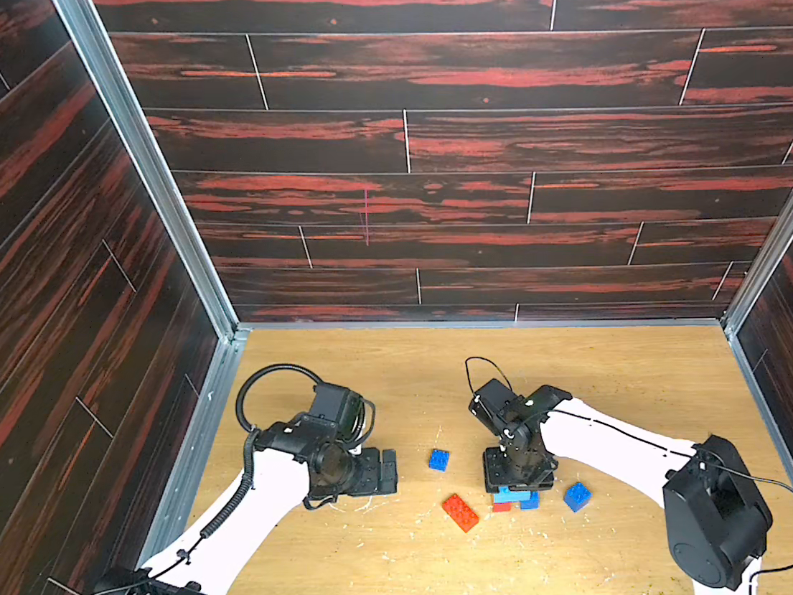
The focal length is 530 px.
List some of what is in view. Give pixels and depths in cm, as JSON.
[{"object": "blue lego brick", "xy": [576, 497], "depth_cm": 91.7}, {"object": "red long lego brick", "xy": [458, 509], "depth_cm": 92.2}, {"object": "small blue lego brick", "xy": [438, 460], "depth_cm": 98.0}]
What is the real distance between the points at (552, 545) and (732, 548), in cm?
42.5
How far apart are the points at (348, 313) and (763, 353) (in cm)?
93.2
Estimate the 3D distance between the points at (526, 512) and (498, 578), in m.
0.126
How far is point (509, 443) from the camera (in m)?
0.690
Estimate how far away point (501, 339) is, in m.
1.199
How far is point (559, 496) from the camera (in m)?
0.954
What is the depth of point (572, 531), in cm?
91.4
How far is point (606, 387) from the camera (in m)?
1.102
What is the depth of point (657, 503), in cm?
54.4
